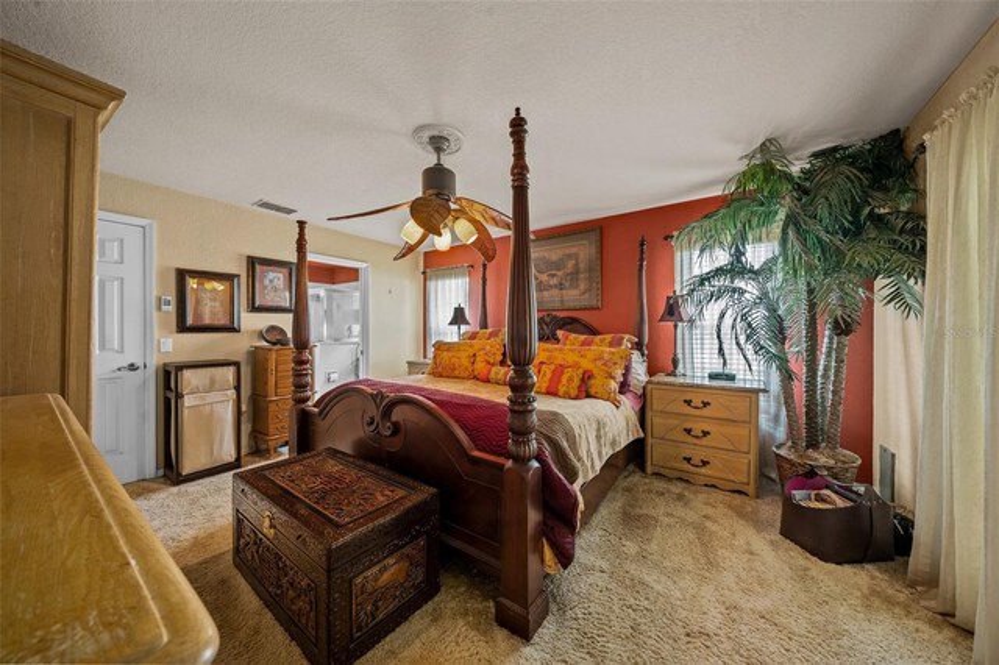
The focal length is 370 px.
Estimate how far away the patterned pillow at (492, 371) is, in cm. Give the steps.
Edge pixels: (474, 369), (509, 377)
True span ≈ 31.0 cm
Apparent span = √((509 − 474)² + (377 − 369)²) = 36 px
Distance = focal length × true span / apparent span = 370 × 31.0 / 36 = 318.6 cm
